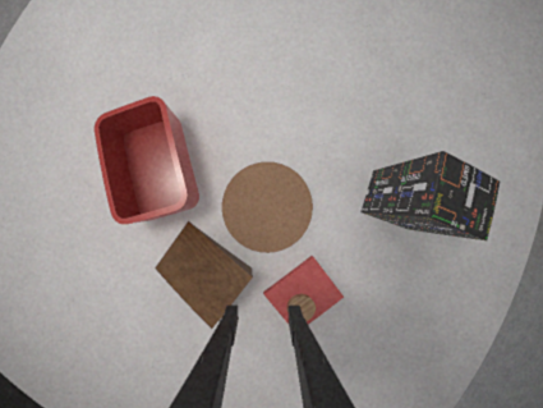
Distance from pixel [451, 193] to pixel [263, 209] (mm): 174
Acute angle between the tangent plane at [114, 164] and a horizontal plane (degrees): 90
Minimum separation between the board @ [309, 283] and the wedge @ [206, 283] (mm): 24
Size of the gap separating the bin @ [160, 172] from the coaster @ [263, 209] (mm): 23
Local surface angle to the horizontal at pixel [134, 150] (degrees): 0
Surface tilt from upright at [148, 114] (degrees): 0
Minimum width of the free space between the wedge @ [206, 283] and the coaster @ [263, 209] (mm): 13
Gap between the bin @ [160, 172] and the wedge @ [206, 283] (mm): 10
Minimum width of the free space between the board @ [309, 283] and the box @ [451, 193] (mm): 67
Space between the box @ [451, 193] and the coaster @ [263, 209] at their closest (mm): 52
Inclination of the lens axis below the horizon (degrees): 86
